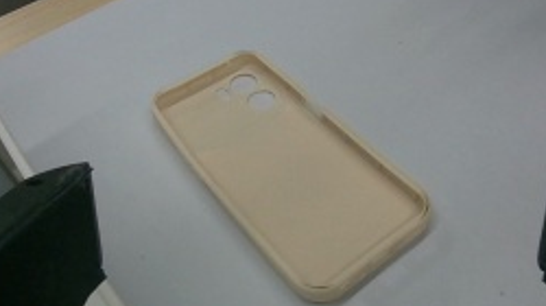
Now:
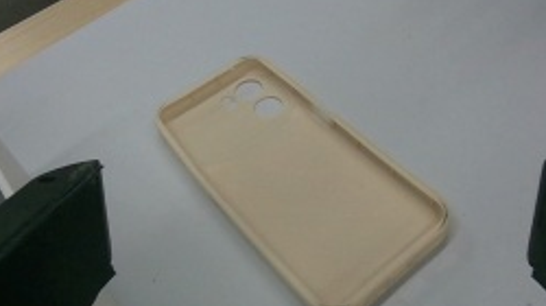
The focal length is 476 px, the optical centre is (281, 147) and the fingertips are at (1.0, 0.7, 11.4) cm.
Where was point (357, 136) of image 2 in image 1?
[346, 131]
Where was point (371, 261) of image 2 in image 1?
[354, 247]
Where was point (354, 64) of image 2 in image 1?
[346, 64]
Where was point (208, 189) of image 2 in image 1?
[200, 173]
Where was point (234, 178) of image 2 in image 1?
[226, 164]
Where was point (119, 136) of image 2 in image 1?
[114, 120]
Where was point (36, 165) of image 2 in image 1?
[31, 142]
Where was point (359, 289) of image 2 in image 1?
[341, 272]
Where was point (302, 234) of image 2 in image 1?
[289, 219]
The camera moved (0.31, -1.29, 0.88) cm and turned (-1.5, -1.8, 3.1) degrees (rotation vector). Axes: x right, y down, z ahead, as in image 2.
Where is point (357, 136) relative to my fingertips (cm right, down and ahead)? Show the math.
Same point in image 1: (346, 131)
Lens distortion: small
Corrected for the turn = (346, 131) rotated by (1.5, 1.8, -3.1) degrees = (360, 114)
Disparity in y = 114 − 136 = -22 px
Pixels from centre = 114 − 147 = -33 px
Depth = (focal length × move down − pixels from centre × move ahead) ÷ disparity = (476 × (-1.29) − (-33) × 0.88) ÷ (-22) = (-614.04 − (-29.04)) ÷ (-22) = -585 ÷ (-22) = 26.6 cm
Right of the camera = (x − centre x) × depth ÷ focal length = (357 − 281) × 26.6 ÷ 476 = 4.2 cm
Down from the camera = (y − centre y) × depth ÷ focal length = (136 − 147) × 26.6 ÷ 476 = -0.6 cm
From the fingertips = (right, down, depth) − fingertips = (4.2, -0.6, 26.6) − (1.0, 0.7, 11.4) = (3.2, -1.3, 15.2) cm
Between the fingers? no
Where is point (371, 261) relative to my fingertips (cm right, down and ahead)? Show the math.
Same point in image 1: (354, 247)
Lens distortion: small
Corrected for the turn = (354, 247) rotated by (1.5, 1.8, -3.1) degrees = (374, 230)
Disparity in y = 230 − 261 = -31 px
Pixels from centre = 230 − 147 = 83 px
Depth = (focal length × move down − pixels from centre × move ahead) ÷ disparity = (476 × (-1.29) − 83 × 0.88) ÷ (-31) = (-614.04 − 73.04) ÷ (-31) = -687.08 ÷ (-31) = 22.2 cm
Right of the camera = (x − centre x) × depth ÷ focal length = (371 − 281) × 22.2 ÷ 476 = 4.2 cm
Down from the camera = (y − centre y) × depth ÷ focal length = (261 − 147) × 22.2 ÷ 476 = 5.3 cm
From the fingertips = (right, down, depth) − fingertips = (4.2, 5.3, 22.2) − (1.0, 0.7, 11.4) = (3.2, 4.6, 10.8) cm
Between the fingers? no
